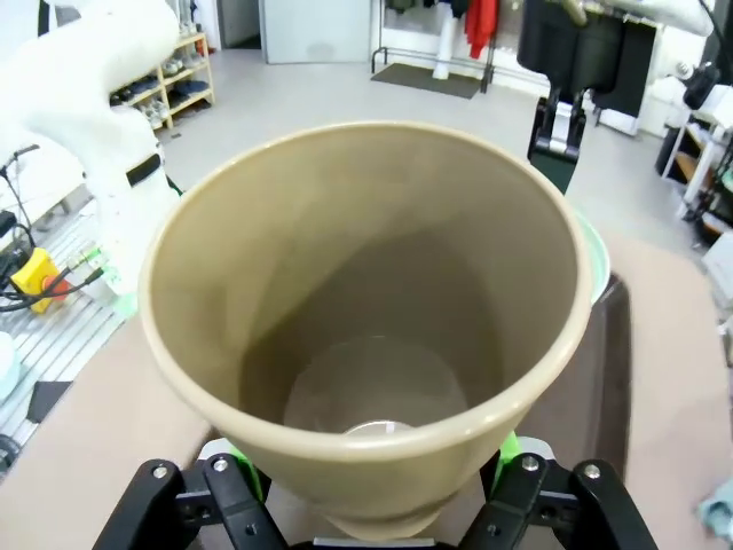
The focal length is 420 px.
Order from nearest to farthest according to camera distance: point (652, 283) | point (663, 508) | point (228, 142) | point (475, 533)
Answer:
point (475, 533), point (663, 508), point (652, 283), point (228, 142)

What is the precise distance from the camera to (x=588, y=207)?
2.074 m

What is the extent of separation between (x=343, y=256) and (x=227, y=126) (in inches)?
112.72

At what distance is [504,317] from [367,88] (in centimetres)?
339.0

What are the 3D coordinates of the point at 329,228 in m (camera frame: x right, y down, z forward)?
(-0.013, -0.017, 0.121)

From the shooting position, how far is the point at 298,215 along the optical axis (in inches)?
4.52

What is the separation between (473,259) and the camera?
0.378 feet

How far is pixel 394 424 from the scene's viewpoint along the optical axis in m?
0.161

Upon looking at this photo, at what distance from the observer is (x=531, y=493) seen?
8.3 cm

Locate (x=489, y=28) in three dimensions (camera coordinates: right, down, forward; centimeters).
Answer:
(95.8, -208.6, 283.7)

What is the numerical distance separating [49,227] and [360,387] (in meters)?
0.830

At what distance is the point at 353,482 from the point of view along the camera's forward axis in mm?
61

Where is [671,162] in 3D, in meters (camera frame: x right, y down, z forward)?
(2.126, -0.869, 2.313)

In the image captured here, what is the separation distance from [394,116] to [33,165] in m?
2.382

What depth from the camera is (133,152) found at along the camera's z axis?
44.4 centimetres

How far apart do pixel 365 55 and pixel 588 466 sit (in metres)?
4.089

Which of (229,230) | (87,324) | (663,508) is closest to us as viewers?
(229,230)

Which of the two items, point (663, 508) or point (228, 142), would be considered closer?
point (663, 508)

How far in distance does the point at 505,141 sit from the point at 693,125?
1.345 metres

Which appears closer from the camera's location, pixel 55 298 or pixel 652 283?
pixel 652 283

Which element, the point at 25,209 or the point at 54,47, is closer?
the point at 54,47

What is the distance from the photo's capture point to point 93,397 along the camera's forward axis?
0.972ft

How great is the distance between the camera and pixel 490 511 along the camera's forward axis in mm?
79
